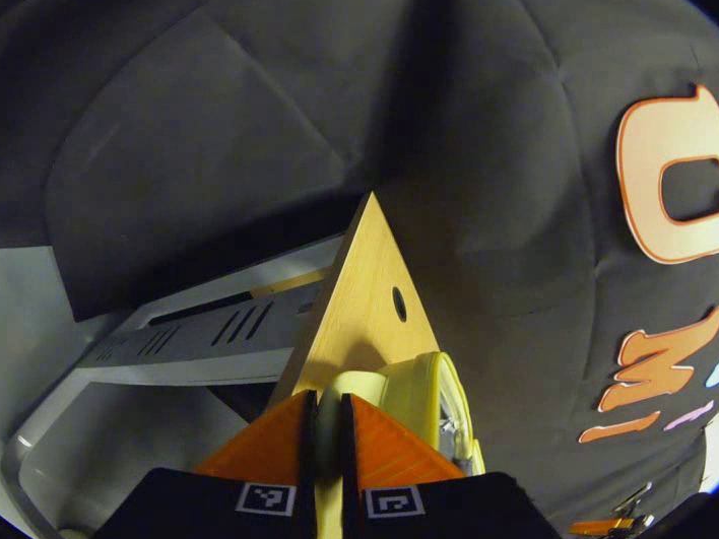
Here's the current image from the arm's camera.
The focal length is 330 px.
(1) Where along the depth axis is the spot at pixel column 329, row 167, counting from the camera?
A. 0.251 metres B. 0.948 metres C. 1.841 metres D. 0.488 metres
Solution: D
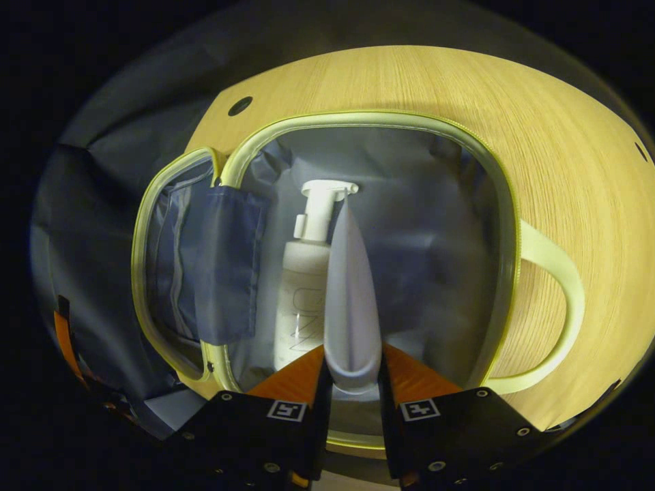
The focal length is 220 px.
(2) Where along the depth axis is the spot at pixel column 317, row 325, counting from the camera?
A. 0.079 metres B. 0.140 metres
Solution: B
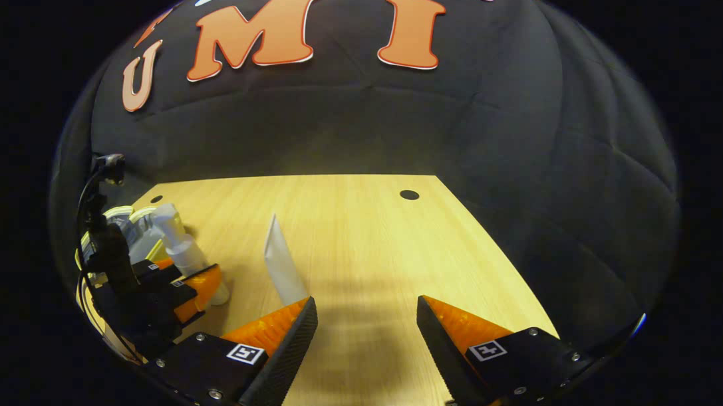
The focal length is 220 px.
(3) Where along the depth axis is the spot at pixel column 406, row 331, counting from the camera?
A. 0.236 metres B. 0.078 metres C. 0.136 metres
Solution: A
